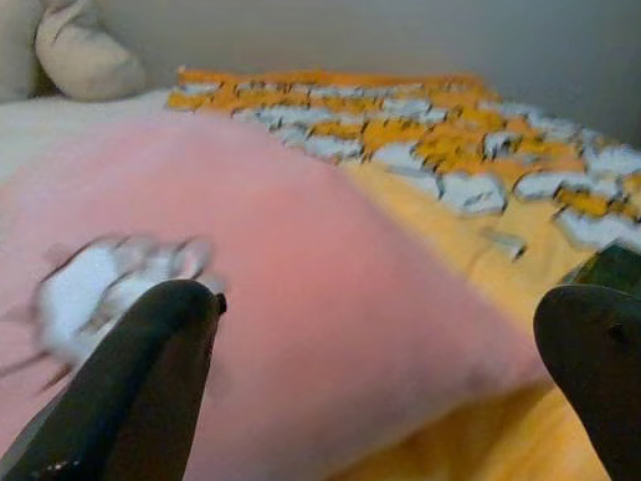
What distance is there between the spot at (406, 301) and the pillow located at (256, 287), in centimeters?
7 cm.
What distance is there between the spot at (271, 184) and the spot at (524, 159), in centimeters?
58 cm.
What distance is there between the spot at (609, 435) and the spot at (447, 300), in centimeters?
16 cm.
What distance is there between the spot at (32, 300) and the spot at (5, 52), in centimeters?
113 cm.
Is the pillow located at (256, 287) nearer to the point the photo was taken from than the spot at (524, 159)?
Yep.
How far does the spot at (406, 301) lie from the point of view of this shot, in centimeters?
23 cm.
